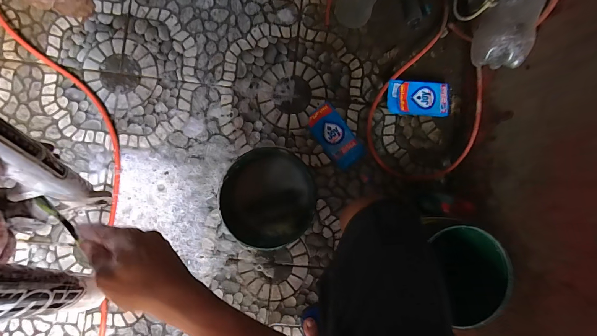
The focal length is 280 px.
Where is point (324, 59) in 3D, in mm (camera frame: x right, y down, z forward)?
(64, -265, 680)

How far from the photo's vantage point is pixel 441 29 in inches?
26.59

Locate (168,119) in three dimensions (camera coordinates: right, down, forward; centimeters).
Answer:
(-30.3, -11.4, 65.1)

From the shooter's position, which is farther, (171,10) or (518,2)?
(171,10)

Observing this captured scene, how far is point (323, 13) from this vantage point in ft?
2.243

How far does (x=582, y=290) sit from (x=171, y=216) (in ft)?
2.413

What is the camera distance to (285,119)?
67.0cm

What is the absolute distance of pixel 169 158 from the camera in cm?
64.6

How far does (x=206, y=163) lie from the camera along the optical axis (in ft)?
2.136

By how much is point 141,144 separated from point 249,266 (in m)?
0.375

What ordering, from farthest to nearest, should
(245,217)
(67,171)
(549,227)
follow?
1. (245,217)
2. (549,227)
3. (67,171)

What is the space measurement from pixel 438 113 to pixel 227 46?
532 mm

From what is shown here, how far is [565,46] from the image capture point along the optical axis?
17.32 inches

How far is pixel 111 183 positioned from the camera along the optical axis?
0.635 meters

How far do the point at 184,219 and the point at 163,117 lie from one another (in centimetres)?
24.2

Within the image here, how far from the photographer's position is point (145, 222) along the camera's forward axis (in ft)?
2.073

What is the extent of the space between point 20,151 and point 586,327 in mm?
708

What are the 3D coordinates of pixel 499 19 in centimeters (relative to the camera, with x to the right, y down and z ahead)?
(34.3, -25.2, 47.6)

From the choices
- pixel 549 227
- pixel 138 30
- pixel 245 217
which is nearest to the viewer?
pixel 549 227

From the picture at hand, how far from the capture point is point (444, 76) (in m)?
0.689

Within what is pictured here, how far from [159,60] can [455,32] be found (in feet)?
2.325

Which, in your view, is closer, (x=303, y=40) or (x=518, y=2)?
(x=518, y=2)

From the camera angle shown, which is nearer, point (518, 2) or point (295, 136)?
point (518, 2)
